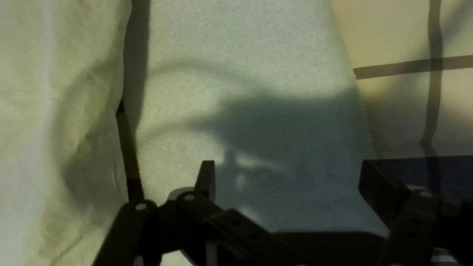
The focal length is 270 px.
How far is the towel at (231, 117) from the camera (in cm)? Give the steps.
True span: about 20.2 cm
Opposite edges: (133, 117), (365, 117)
Span in the image = 365 - 133 = 232 px
Depth = focal length * true span / span in the image = 270 * 20.2 / 232 = 23.5 cm
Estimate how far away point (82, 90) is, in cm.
18.2
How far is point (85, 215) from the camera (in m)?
0.187
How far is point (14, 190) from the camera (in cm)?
17.8
